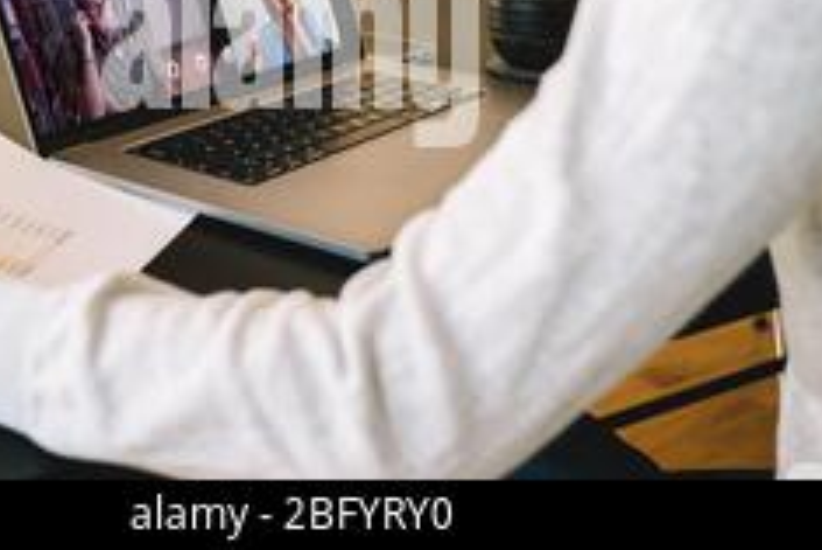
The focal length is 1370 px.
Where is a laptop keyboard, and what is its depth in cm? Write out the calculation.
Location: (299, 134)
Edge pixels: (134, 152), (477, 96)
Apparent size = √((477 − 134)² + (152 − 96)²) = 348 px
Actual size ≈ 20.4 cm
Distance from the camera = focal length × actual size / apparent size = 1370 × 20.4 / 348 = 80.3 cm
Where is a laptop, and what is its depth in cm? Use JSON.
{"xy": [197, 8], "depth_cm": 87.6}
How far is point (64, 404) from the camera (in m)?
0.529
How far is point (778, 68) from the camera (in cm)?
45.7
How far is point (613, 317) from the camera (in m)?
0.484
